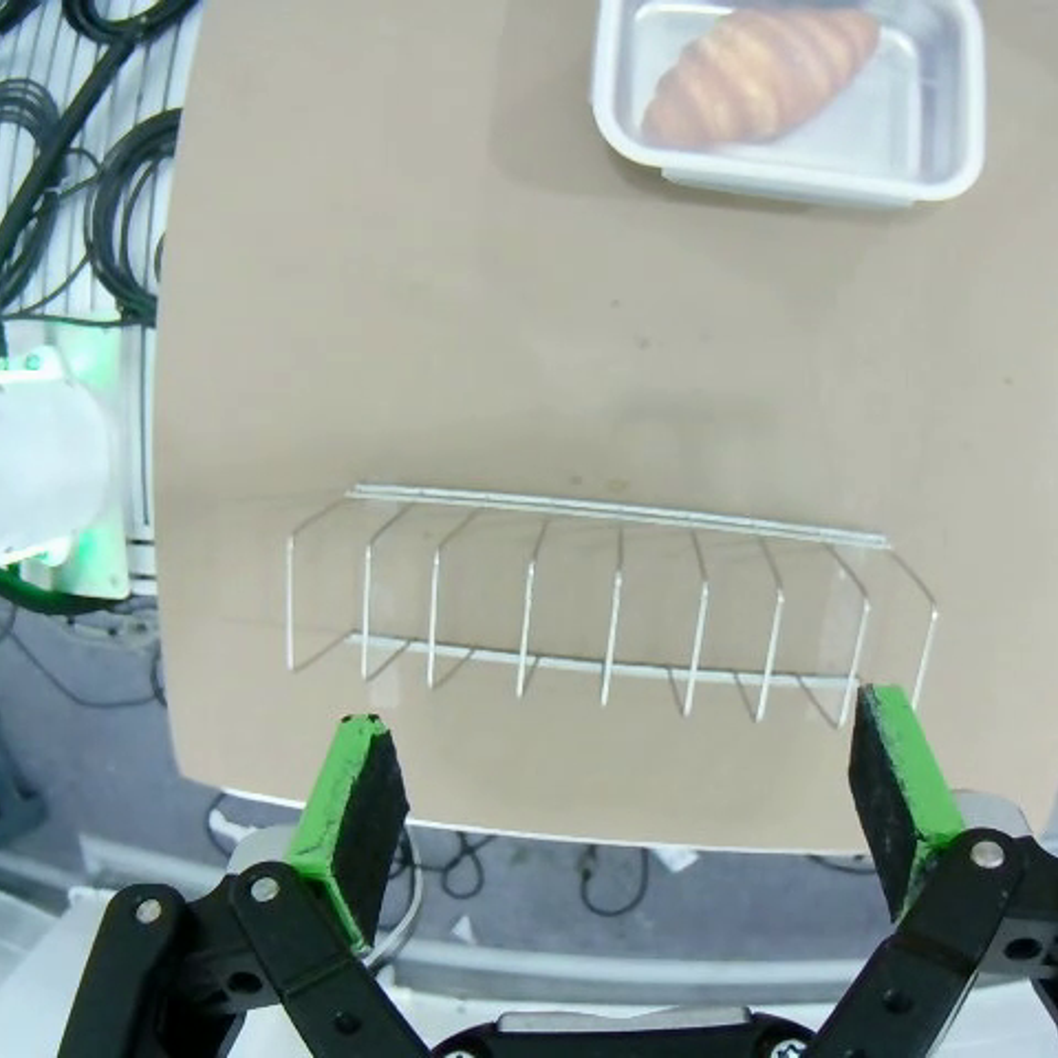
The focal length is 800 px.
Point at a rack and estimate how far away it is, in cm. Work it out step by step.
Location: (684, 600)
Edges: (599, 699), (619, 504)
Size in pixels = sqrt((619 - 599)^2 + (699 - 504)^2) = 196 px
Physical size: about 11.4 cm
Distance from the camera = focal length * physical size / size in pixels = 800 * 11.4 / 196 = 46.5 cm
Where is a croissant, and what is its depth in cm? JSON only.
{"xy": [763, 71], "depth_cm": 34.5}
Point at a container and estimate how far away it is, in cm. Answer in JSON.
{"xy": [900, 137], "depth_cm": 39.4}
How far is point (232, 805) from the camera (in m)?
1.474
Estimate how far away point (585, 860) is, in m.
1.507
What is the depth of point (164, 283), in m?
0.401
